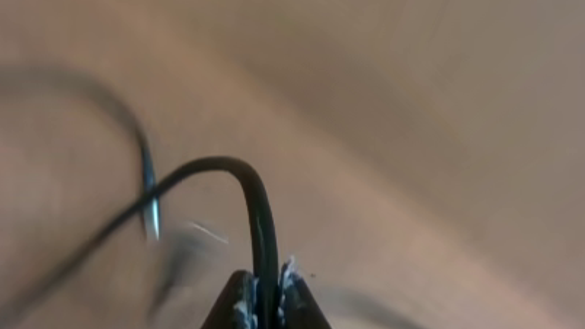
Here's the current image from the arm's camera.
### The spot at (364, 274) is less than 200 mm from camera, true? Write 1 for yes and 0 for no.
0

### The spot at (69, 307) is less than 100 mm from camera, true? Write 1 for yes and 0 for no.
0

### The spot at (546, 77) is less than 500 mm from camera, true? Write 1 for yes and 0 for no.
1

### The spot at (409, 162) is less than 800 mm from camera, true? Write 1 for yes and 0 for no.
1

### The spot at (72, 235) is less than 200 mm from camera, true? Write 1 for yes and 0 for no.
0

